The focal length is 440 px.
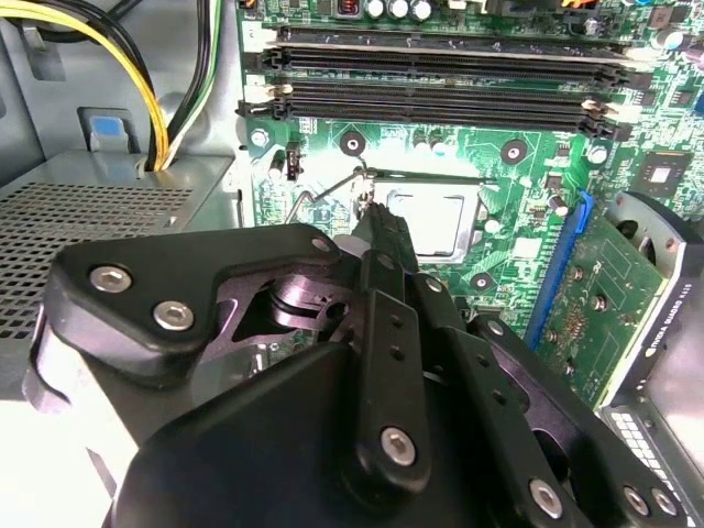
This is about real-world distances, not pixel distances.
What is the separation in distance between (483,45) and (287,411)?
0.153m

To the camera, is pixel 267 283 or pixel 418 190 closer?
pixel 267 283

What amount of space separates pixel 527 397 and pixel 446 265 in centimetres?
13.8

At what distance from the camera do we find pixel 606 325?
185 millimetres

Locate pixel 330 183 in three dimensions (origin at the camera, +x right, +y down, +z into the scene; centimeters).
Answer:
(-1.0, -3.9, 21.6)

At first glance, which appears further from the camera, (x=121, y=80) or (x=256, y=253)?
(x=121, y=80)

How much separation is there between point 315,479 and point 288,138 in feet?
0.556

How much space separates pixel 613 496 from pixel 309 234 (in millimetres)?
84

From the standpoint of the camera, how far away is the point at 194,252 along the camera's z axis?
0.285 feet

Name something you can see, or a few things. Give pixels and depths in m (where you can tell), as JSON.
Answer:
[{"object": "cpu", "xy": [431, 218], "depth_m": 0.218}, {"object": "graphics card", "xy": [605, 298], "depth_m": 0.187}, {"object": "thin wire lever", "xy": [336, 187]}]

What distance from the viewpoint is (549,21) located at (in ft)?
0.568

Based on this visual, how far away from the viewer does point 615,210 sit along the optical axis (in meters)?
0.189

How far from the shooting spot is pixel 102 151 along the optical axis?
21.9 cm

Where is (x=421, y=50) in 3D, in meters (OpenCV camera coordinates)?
(0.026, -0.077, 0.158)

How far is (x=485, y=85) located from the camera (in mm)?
187

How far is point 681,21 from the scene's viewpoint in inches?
6.74

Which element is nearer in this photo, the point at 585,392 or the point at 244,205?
the point at 585,392

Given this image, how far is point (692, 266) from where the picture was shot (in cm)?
15.4
